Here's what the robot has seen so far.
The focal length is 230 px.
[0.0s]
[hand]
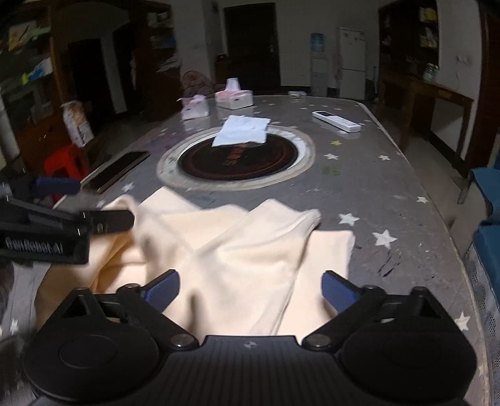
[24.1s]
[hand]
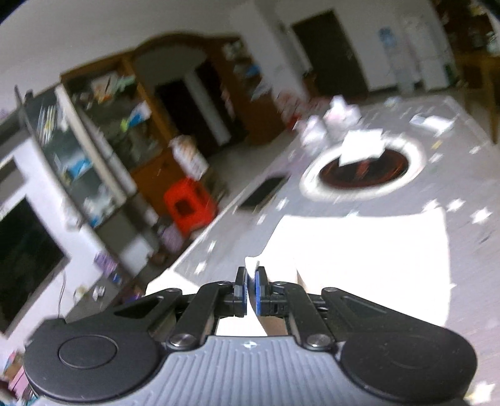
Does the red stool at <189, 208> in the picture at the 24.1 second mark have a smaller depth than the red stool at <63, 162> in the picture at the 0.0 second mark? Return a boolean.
False

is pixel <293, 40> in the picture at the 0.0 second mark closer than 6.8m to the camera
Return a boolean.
True

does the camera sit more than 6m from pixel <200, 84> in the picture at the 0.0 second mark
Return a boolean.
False

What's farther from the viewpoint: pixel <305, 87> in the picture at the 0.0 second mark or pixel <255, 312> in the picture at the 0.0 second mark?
pixel <305, 87> in the picture at the 0.0 second mark

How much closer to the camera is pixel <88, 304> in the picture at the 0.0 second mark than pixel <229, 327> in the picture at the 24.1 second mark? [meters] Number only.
0.21

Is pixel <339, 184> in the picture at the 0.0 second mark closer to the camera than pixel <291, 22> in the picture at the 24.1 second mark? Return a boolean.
True

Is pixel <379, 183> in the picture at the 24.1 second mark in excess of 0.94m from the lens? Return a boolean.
False

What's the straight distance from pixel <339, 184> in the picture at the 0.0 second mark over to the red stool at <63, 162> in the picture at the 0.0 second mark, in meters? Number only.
1.97

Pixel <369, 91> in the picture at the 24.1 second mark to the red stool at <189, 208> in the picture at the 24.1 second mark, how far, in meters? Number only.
4.13

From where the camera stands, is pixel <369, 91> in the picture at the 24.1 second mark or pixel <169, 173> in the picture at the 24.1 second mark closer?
pixel <169, 173> in the picture at the 24.1 second mark

